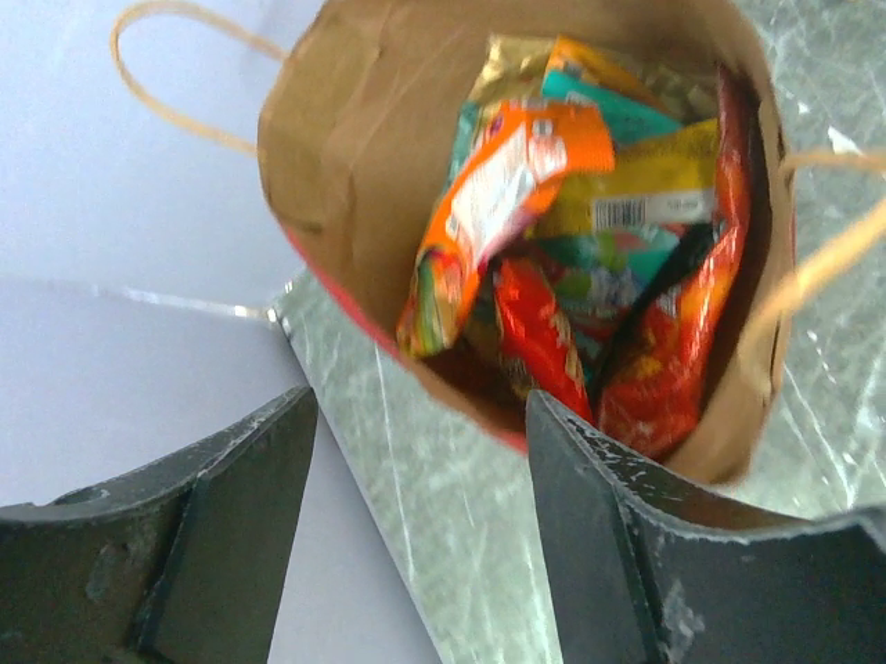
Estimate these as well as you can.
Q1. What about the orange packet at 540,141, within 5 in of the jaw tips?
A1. No

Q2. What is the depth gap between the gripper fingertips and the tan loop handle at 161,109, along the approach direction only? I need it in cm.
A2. About 32.5 cm

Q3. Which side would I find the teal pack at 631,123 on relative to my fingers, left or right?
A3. Right

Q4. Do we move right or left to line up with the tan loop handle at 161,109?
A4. Left

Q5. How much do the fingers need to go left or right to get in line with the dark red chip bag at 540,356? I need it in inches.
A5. 1.9 in to the right

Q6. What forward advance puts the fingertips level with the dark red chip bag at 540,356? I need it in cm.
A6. About 9.3 cm

